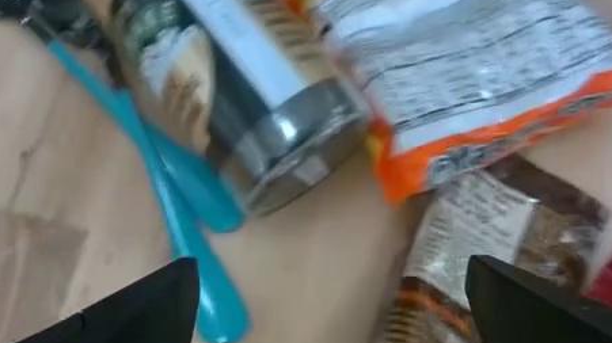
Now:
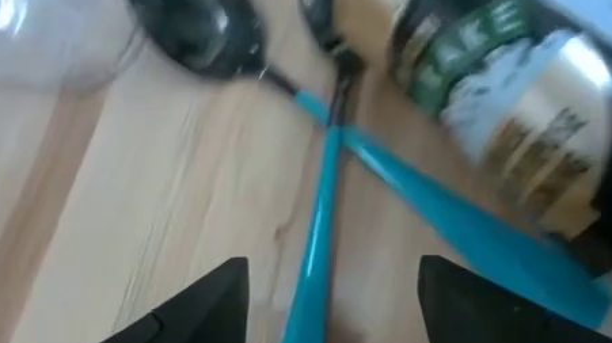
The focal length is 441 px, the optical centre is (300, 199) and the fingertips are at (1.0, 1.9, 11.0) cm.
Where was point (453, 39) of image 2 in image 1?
[141, 19]
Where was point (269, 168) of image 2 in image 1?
[20, 102]
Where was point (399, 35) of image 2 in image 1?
[113, 8]
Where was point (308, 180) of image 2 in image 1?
[54, 115]
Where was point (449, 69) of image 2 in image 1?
[139, 39]
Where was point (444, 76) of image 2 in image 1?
[136, 43]
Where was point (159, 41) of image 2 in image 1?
out of view
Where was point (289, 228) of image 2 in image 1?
[34, 152]
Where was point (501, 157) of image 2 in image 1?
[167, 101]
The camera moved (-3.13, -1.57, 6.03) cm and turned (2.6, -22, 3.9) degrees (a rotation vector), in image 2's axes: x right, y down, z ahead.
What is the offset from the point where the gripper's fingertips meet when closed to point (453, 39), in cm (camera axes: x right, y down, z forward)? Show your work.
In image 1: (141, 19)
Lens distortion: small
With the camera's turn undone = (141, 19) rotated by (-2.6, 22, -3.9) degrees = (308, 57)
Parallax in x = 308 − 453 = -145 px
Pixels from centre = 308 − 300 = 8 px
Depth = (focal length × move right − pixels from centre × move ahead) / parallax = (441 × (-3.13) − 8 × 6.03) / (-145) = (-1380.33 − 48.24) / (-145) = -1428.57 / (-145) = 9.9 cm
Right of the camera = (x − centre x) × depth / focal length = (453 − 300) × 9.9 / 441 = 3.4 cm
Down from the camera = (y − centre y) × depth / focal length = (39 − 199) × 9.9 / 441 = -3.6 cm
Offset = (right, down, depth) − fingertips = (3.4, -3.6, 9.9) − (1.0, 1.9, 11.0) = (2.4, -5.5, -1.1) cm
Between the fingers? no
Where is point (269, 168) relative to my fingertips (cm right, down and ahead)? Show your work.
In image 1: (20, 102)
Lens distortion: small
With the camera's turn undone = (20, 102) rotated by (-2.6, 22, -3.9) degrees = (216, 146)
Parallax in x = 216 − 269 = -53 px
Pixels from centre = 216 − 300 = -84 px
Depth = (focal length × move right − pixels from centre × move ahead) / parallax = (441 × (-3.13) − (-84) × 6.03) / (-53) = (-1380.33 − (-506.52)) / (-53) = -873.81 / (-53) = 16.5 cm
Right of the camera = (x − centre x) × depth / focal length = (269 − 300) × 16.5 / 441 = -1.2 cm
Down from the camera = (y − centre y) × depth / focal length = (168 − 199) × 16.5 / 441 = -1.2 cm
Offset = (right, down, depth) − fingertips = (-1.2, -1.2, 16.5) − (1.0, 1.9, 11.0) = (-2.2, -3.1, 5.5) cm
Between the fingers? no
